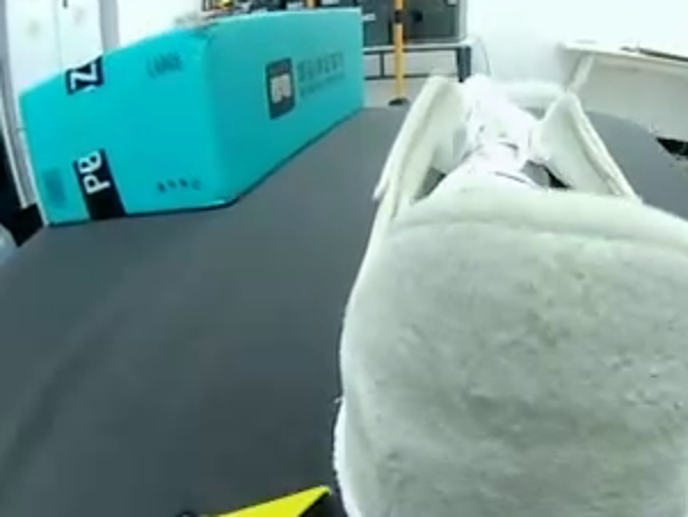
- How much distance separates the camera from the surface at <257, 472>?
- Around 16.2cm
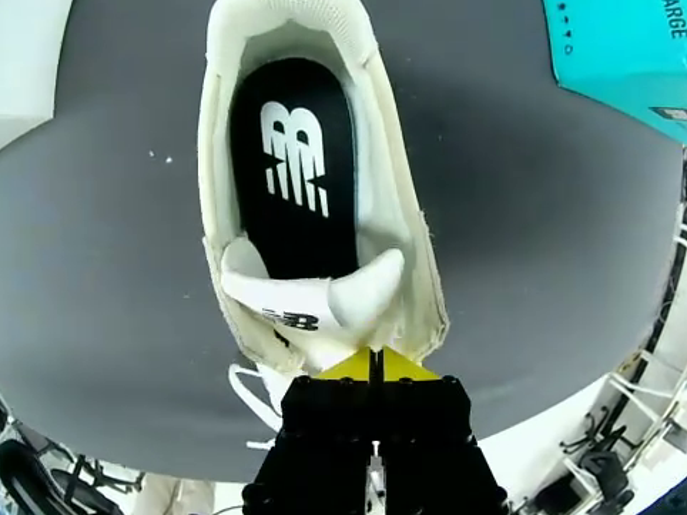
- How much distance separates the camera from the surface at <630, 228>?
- Around 24.1cm
